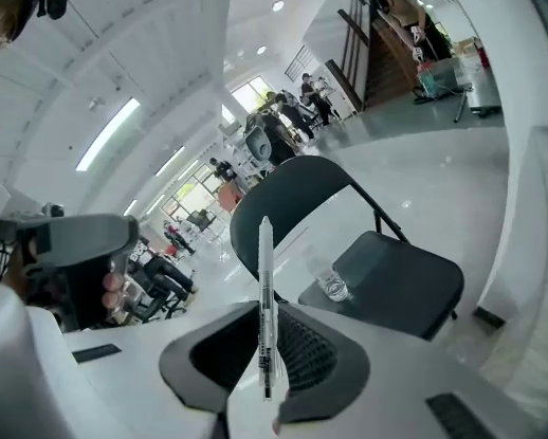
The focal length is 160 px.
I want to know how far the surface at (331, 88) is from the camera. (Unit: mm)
About 3018 mm.
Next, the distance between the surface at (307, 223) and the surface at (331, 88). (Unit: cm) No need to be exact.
About 349 cm.
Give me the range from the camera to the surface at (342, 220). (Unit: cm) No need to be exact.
About 144 cm.
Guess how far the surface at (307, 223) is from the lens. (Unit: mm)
About 1783 mm.
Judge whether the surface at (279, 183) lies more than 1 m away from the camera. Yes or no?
No.
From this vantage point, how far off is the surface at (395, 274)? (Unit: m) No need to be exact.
About 0.39 m.
